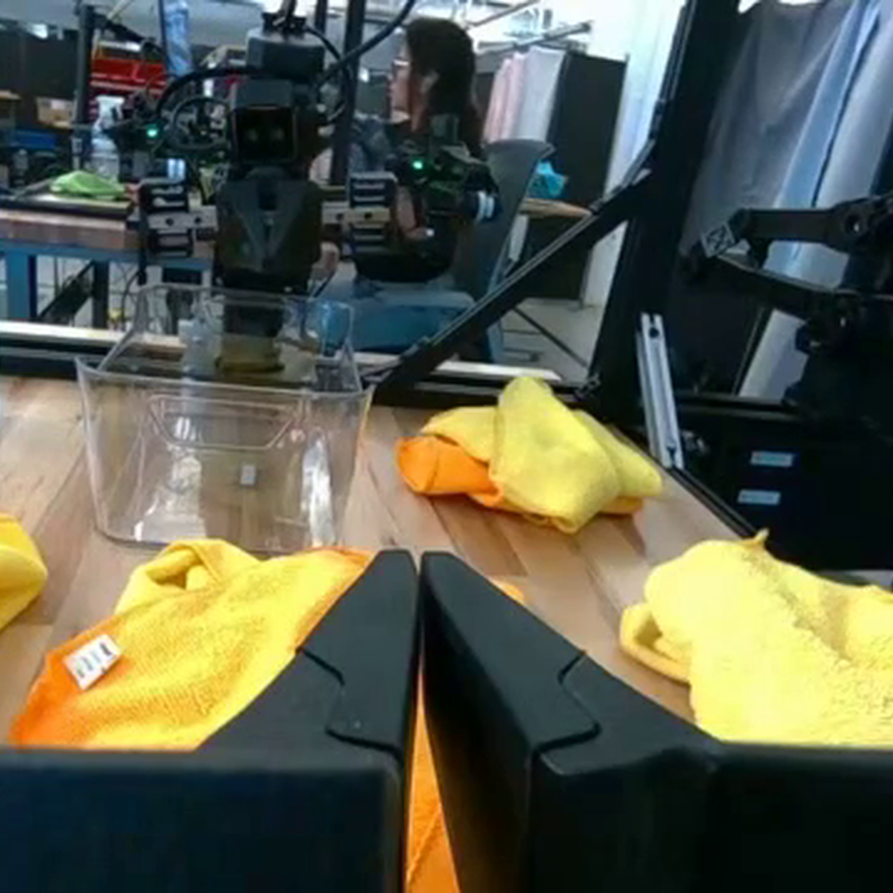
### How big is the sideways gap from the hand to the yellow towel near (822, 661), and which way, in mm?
Maybe 179 mm to the right.

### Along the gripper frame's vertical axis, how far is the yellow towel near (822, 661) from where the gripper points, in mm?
Move 132 mm down.

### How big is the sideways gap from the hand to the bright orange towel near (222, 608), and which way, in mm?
Maybe 68 mm to the left.

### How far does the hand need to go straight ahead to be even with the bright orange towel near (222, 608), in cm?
Roughly 21.4 cm ahead of the tips.

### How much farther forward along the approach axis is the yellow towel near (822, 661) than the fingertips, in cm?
Approx. 17.7 cm.

